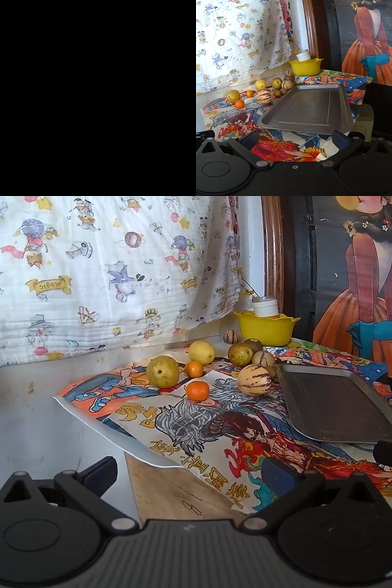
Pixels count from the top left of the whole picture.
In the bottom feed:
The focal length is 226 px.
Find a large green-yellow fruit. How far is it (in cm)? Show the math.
Position in the image: (162, 372)
Edges: (146, 372), (179, 372)
Apparent size = 179 - 146 = 33 px
Real size: about 5.3 cm
Depth = focal length * real size / apparent size = 226 * 5.3 / 33 = 36.3 cm
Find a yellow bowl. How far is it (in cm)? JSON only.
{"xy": [266, 328], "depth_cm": 61.3}
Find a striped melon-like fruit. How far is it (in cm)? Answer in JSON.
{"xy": [254, 379], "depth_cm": 32.0}
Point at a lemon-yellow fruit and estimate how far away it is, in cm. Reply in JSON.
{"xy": [201, 352], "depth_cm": 46.5}
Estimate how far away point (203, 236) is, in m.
0.432
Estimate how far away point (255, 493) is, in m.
0.166
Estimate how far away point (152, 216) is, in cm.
32.3
